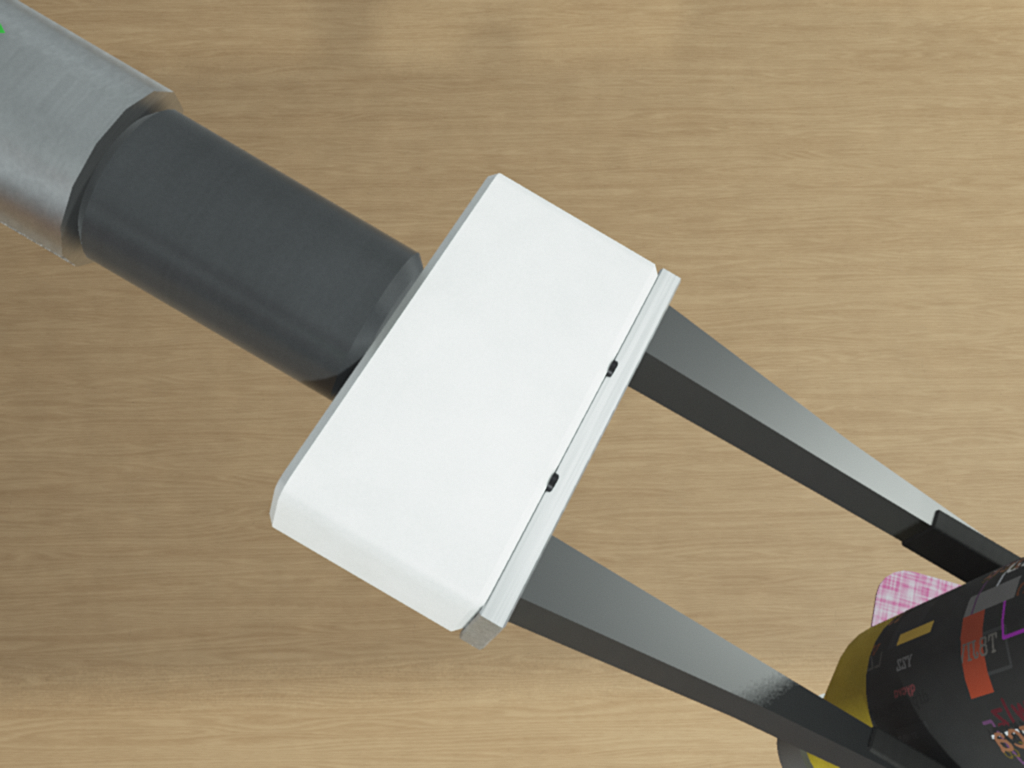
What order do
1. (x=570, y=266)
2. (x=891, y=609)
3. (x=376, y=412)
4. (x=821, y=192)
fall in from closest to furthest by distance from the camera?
(x=376, y=412) < (x=570, y=266) < (x=891, y=609) < (x=821, y=192)

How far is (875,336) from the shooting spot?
5.162 feet

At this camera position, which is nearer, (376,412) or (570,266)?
(376,412)

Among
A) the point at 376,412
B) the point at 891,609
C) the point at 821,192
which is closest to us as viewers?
the point at 376,412

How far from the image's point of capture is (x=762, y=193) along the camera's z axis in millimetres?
1679

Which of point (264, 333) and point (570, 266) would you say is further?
point (570, 266)

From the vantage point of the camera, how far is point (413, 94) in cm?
175.5

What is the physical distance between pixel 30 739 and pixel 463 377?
51.21 inches

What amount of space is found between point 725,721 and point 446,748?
345 mm

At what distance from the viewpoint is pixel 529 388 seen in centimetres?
24.5

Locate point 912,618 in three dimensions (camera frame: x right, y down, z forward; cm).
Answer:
(9.7, 5.7, 26.2)

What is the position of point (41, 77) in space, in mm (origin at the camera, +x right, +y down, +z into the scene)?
(-101, -66, 235)

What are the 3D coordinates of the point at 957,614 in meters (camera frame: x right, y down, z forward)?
(0.099, 0.051, 0.241)

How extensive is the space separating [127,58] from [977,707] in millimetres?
1818

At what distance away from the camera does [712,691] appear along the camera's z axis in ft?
0.77

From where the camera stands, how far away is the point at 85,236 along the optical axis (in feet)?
0.79

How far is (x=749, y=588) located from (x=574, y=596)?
123.9 centimetres

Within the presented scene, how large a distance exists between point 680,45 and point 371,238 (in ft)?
5.50

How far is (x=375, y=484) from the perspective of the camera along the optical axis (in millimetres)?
225

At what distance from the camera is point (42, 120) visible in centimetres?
23.2

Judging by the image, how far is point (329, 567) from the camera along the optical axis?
1419mm

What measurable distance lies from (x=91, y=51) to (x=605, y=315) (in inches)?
5.21

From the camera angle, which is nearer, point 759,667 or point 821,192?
point 759,667
